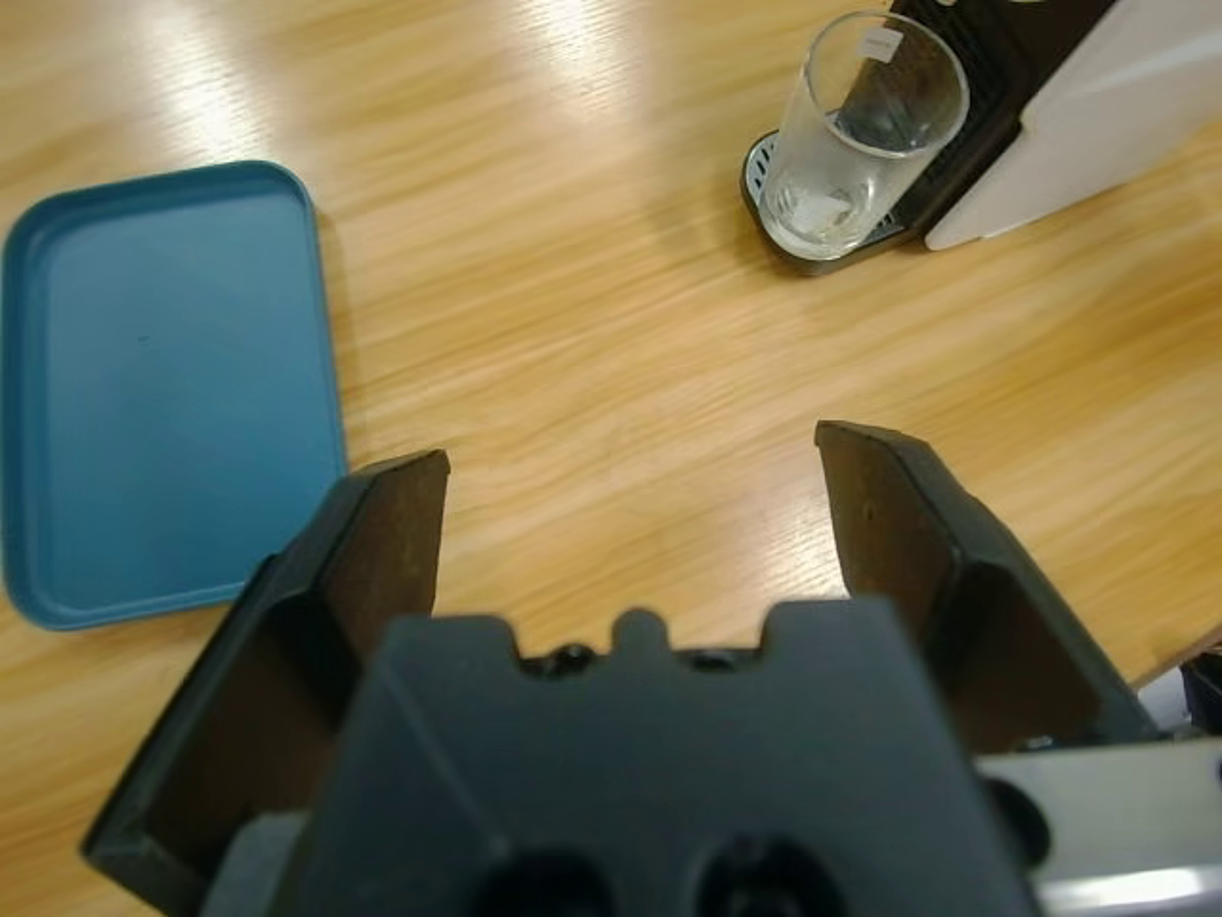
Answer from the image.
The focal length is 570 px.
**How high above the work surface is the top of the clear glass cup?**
0.105 meters

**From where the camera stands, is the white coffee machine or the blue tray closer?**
The white coffee machine

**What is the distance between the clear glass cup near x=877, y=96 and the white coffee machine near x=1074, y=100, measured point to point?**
0.084 meters

